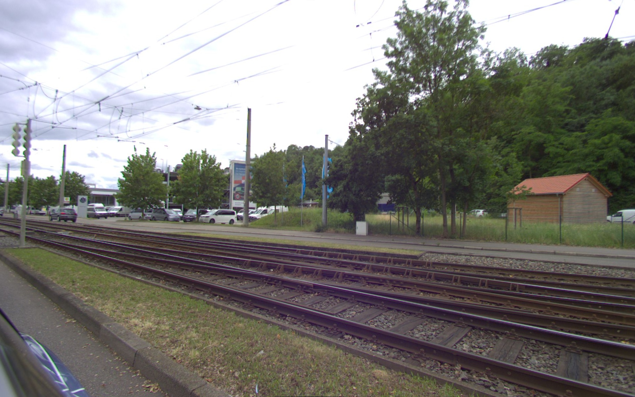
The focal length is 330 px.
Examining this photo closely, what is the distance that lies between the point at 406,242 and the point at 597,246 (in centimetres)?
935

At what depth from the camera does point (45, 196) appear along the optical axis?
215 feet

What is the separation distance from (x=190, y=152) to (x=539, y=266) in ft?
120

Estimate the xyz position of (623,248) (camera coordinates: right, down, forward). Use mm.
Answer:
(15171, 2437, 16085)

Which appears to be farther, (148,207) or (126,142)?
(148,207)

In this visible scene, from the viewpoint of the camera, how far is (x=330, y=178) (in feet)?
84.9

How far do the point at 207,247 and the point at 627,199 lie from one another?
169 feet

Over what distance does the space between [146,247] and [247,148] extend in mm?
20210

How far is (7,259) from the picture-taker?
8.67 metres

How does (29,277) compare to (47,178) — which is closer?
(29,277)

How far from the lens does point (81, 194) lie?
57989 millimetres

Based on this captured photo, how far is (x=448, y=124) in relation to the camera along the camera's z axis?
2153 cm

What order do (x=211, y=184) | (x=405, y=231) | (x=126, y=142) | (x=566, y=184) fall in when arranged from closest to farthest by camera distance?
(x=126, y=142), (x=405, y=231), (x=566, y=184), (x=211, y=184)

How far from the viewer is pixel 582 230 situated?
64.2ft

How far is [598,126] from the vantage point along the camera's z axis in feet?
158

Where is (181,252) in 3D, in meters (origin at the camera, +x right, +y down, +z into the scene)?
(-4.56, 1.88, 11.49)

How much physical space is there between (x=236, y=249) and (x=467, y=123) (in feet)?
50.8

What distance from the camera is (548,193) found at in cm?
2994

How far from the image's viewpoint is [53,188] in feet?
218

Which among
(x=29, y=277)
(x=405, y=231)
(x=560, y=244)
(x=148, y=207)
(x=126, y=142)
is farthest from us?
(x=148, y=207)

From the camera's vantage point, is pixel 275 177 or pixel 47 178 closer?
pixel 275 177

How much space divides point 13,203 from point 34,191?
25336 millimetres

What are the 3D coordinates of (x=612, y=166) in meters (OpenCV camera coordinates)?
(38.12, -3.76, 41.94)
